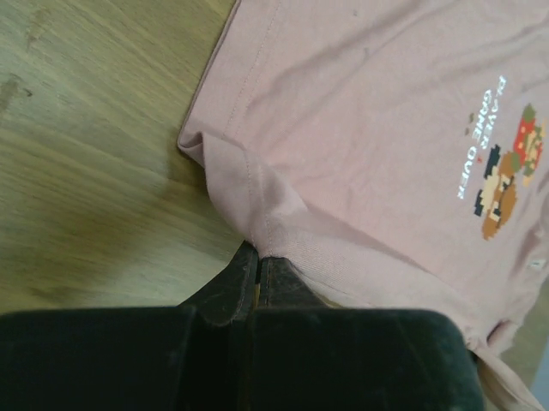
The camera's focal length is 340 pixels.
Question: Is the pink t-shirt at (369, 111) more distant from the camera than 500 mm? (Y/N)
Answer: N

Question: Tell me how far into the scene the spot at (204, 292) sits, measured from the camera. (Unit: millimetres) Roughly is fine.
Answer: 88 mm

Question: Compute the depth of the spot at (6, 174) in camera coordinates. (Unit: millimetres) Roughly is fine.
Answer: 127 mm

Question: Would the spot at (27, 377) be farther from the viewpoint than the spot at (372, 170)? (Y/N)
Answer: N

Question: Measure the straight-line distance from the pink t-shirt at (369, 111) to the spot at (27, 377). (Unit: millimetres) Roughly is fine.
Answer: 245 mm

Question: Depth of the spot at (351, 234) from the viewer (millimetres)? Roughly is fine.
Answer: 240 mm

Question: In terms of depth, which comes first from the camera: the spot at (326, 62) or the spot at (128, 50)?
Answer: the spot at (128, 50)

